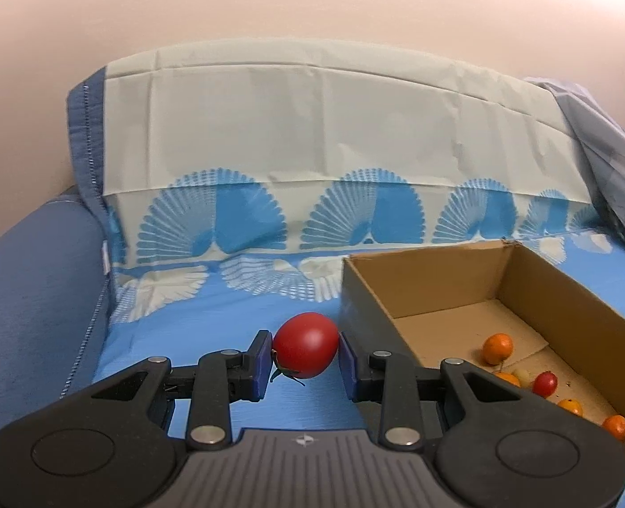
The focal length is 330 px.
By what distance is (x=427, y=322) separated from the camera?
17.07 inches

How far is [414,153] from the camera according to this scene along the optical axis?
25.27 inches

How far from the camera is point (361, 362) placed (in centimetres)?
10.9

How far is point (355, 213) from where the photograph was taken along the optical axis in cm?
63.2

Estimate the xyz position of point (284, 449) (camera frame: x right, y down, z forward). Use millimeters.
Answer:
(-5, 38, 56)

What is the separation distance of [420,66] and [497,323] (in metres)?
0.54

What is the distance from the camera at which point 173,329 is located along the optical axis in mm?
432

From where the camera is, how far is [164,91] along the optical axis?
48.9 centimetres

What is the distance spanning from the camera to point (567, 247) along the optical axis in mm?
721

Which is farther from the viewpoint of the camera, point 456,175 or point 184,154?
point 456,175

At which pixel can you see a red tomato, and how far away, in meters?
(306, 344), 0.143 meters

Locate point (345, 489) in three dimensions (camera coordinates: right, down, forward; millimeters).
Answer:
(6, 40, 46)

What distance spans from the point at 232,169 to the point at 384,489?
562mm

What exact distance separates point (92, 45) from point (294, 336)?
0.80m

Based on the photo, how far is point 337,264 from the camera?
593 millimetres

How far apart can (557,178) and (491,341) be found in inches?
29.21

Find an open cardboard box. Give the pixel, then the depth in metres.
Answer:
[575, 304], 0.329 metres

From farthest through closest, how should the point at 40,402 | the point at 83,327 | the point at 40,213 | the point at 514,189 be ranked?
the point at 514,189 → the point at 40,213 → the point at 83,327 → the point at 40,402

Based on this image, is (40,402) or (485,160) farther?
(485,160)
